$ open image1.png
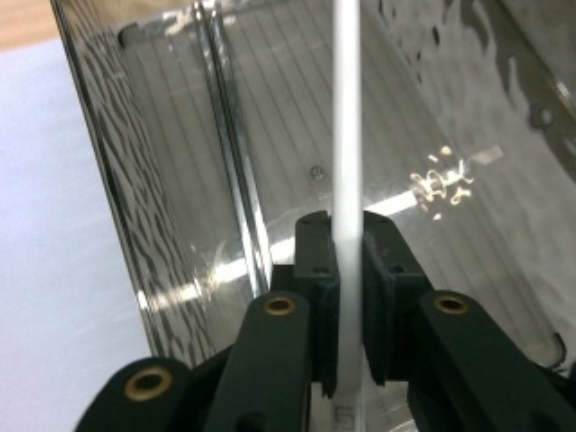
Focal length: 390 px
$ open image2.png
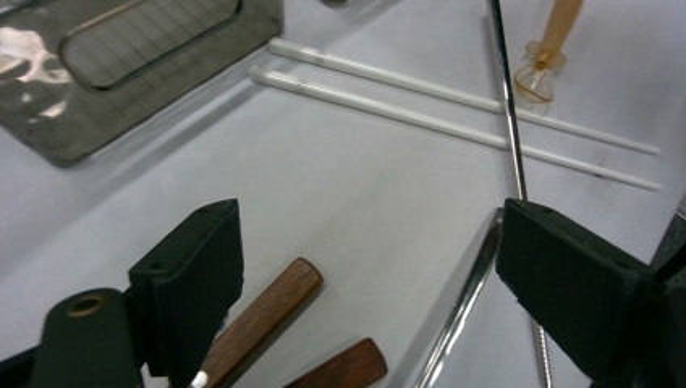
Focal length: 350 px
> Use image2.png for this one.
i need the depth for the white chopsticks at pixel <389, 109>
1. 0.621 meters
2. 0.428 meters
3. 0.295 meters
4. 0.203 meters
4.
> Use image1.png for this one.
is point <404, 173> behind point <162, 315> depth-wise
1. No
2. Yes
2.
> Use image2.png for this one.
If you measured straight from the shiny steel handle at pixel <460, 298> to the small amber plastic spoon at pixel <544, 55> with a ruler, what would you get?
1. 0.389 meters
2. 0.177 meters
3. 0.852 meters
2.
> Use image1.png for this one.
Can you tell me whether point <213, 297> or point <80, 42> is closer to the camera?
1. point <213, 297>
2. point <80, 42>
2.
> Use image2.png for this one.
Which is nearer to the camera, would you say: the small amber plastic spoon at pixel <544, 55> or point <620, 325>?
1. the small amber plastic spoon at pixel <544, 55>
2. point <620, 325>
2.
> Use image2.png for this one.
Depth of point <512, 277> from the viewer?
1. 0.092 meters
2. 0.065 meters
1.
